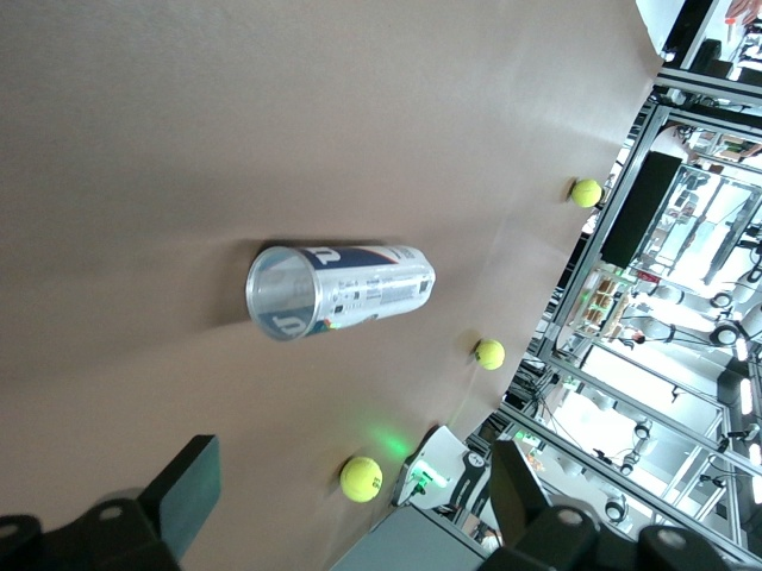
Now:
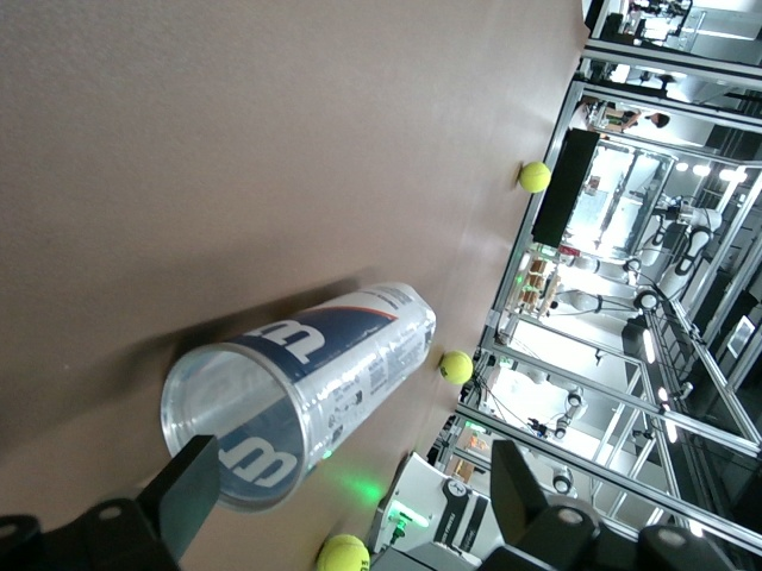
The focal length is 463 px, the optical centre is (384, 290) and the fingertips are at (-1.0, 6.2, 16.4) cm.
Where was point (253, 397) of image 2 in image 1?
[299, 297]
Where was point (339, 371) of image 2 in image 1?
[345, 274]
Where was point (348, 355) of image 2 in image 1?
[353, 269]
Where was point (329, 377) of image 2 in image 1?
[337, 275]
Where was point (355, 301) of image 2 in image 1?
[372, 248]
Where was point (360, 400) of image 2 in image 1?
[357, 297]
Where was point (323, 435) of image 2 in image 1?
[328, 304]
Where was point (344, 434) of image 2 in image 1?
[344, 315]
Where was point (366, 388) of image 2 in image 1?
[363, 292]
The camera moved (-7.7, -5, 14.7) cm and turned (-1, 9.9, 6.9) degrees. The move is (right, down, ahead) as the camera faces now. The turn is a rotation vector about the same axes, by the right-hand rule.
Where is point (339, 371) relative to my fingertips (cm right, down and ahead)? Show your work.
Same point in image 1: (345, 274)
Lens distortion: small
Without the rotation = (345, 274) rotated by (1, -9.9, -6.9) degrees = (260, 275)
Disparity in y = 275 - 371 = -96 px
Pixels from centre = 275 - 290 = -15 px
Depth = (focal length * move down - pixels from centre * move ahead) / disparity = (463 * (-5) - (-15) * 14.7) / (-96) = (-2315 - (-220.5)) / (-96) = -2094.5 / (-96) = 21.8 cm
Right of the camera = (x - centre x) * depth / focal length = (339 - 384) * 21.8 / 463 = -2.1 cm
Down from the camera = (y - centre y) * depth / focal length = (371 - 290) * 21.8 / 463 = 3.8 cm
From the fingertips = (right, down, depth) - fingertips = (-2.1, 3.8, 21.8) - (-1.0, 6.2, 16.4) = (-1.1, -2.4, 5.4) cm
Between the fingers? no
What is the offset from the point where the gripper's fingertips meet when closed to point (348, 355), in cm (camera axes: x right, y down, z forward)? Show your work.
Same point in image 1: (353, 269)
Lens distortion: small
Without the rotation = (353, 269) rotated by (1, -9.9, -6.9) degrees = (268, 269)
Disparity in y = 269 - 355 = -86 px
Pixels from centre = 269 - 290 = -21 px
Depth = (focal length * move down - pixels from centre * move ahead) / disparity = (463 * (-5) - (-21) * 14.7) / (-86) = (-2315 - (-308.7)) / (-86) = -2006.3 / (-86) = 23.3 cm
Right of the camera = (x - centre x) * depth / focal length = (348 - 384) * 23.3 / 463 = -1.8 cm
Down from the camera = (y - centre y) * depth / focal length = (355 - 290) * 23.3 / 463 = 3.3 cm
From the fingertips = (right, down, depth) - fingertips = (-1.8, 3.3, 23.3) - (-1.0, 6.2, 16.4) = (-0.8, -2.9, 6.9) cm
Between the fingers? no
